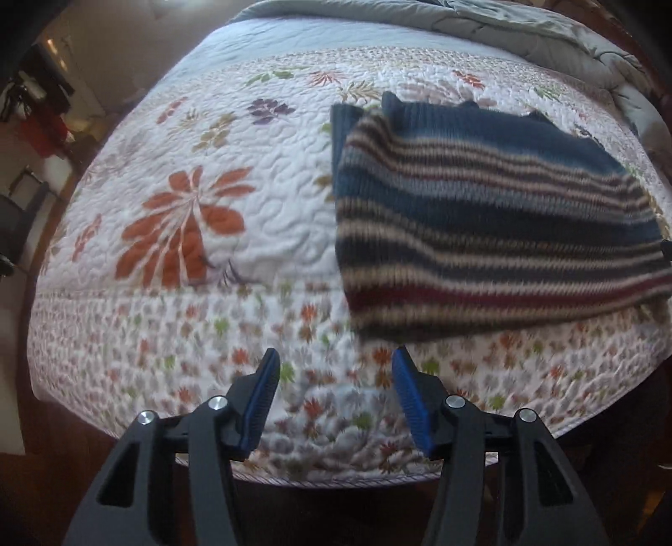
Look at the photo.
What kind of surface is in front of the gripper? It is a bed covered with a white quilt that has a floral and leafy pattern.
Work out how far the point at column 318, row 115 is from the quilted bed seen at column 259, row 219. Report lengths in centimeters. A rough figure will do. Roughly 18 centimetres
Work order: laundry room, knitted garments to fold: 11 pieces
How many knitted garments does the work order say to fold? The work order says to fold 11 pieces.
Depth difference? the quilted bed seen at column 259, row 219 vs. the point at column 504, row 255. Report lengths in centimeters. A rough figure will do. Roughly 4 centimetres
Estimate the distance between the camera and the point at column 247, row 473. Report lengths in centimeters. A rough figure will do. Roughly 15 centimetres
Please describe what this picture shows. A two-fingered gripper with blue pads is held in front of a bed with a patterned quilt, where a striped knitted garment in blue, tan and dark red is lying.
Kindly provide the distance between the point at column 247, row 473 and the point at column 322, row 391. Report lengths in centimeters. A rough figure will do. Roughly 9 centimetres
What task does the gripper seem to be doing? It seems to be folding or handling a striped knitted garment.
